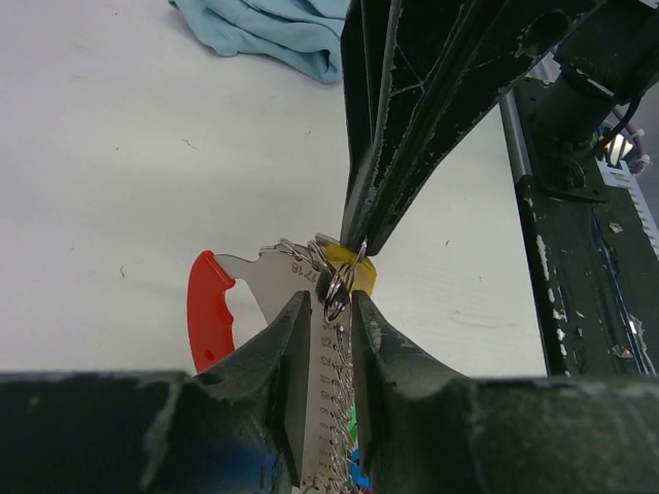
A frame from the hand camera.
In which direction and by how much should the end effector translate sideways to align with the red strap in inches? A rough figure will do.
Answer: left by 2in
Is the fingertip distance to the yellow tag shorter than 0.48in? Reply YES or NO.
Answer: NO
